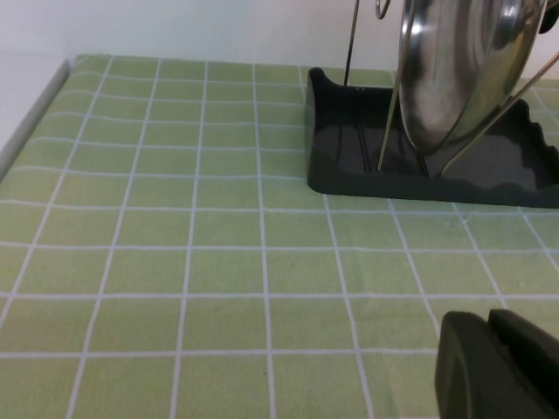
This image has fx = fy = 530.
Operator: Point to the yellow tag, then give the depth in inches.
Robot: I can't tell, because I don't see any yellow tag.
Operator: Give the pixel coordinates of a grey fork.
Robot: No grey fork in view, so I can't say.
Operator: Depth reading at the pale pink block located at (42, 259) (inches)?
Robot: No pale pink block in view, so I can't say.
